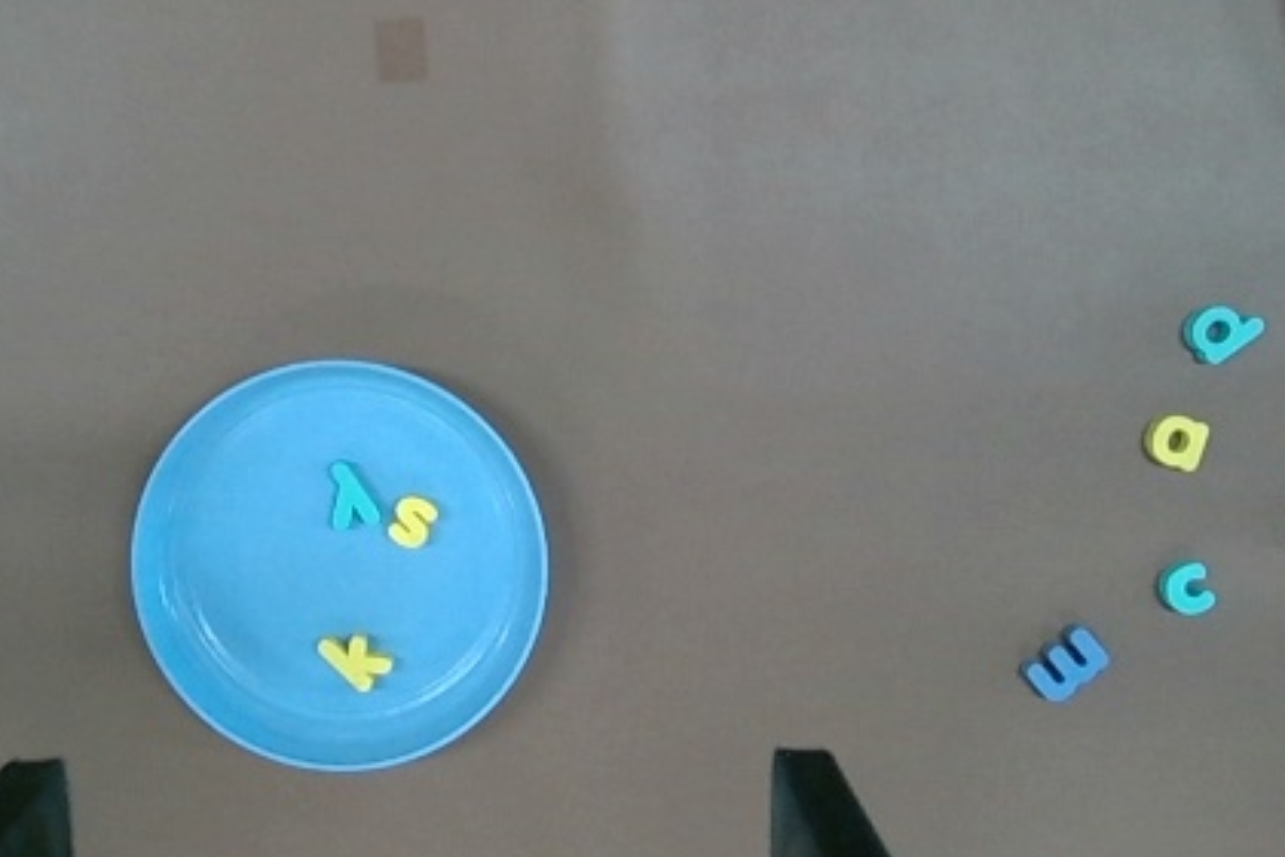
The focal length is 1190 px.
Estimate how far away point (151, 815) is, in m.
0.593
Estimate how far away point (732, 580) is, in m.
0.581
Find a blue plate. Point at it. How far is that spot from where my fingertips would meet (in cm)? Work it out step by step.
Where the fingertips would meet: pixel (427, 777), depth ≈ 16.4 cm
Blue plate: pixel (203, 635), depth ≈ 57.6 cm
Ahead = object depth − fingertip depth = 57.6 − 16.4 = 41.2 cm
Right of the fingertips ≈ -13.5 cm
Down from the fingertips ≈ 8.7 cm
Straight-line distance = √(ahead² + right² + down²) = √(41.2² + (-13.5)² + 8.7²) = 44.2 cm
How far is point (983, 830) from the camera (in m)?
0.587
